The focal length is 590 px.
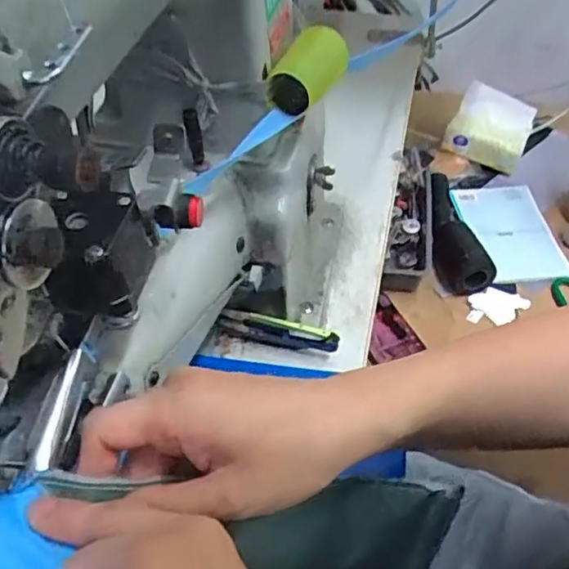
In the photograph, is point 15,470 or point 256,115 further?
point 256,115

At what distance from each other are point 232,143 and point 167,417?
23.4 centimetres

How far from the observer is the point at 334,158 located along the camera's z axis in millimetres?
693

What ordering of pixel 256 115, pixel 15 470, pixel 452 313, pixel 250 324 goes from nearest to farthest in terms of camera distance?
1. pixel 15 470
2. pixel 256 115
3. pixel 250 324
4. pixel 452 313

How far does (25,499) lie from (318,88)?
1.020ft

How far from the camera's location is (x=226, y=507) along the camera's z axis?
0.26m

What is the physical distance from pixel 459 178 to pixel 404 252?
0.692ft

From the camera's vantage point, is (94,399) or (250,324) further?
(250,324)

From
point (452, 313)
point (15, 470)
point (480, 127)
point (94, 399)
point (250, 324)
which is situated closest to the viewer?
point (15, 470)

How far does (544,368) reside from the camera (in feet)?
1.14

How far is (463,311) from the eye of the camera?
2.876ft

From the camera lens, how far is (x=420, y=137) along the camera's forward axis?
1.24 m

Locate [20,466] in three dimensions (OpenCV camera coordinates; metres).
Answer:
(-0.119, 0.082, 0.268)

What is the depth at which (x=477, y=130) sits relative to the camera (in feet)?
3.52

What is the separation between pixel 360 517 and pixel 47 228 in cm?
23.5

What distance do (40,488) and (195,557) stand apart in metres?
0.10

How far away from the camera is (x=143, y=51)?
0.37 metres

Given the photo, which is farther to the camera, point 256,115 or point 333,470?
point 256,115

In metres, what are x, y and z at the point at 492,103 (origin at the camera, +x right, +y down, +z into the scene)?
(0.376, -0.327, 1.068)

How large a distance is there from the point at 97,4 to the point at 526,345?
29.6 centimetres

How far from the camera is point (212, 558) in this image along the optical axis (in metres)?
0.21

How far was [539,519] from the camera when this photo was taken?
1.724 ft

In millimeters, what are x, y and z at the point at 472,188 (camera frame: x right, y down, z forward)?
(330, -168, 1037)
